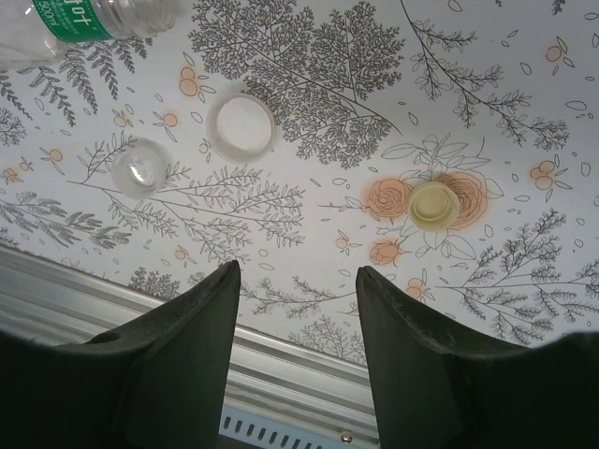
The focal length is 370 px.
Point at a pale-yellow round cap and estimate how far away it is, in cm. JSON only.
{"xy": [432, 202], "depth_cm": 22.8}
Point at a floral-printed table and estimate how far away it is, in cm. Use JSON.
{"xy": [524, 310], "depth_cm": 25.7}
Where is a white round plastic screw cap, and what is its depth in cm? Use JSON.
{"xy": [241, 124], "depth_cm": 22.2}
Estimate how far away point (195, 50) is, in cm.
21.3
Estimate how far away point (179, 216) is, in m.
0.258
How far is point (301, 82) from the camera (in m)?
0.213
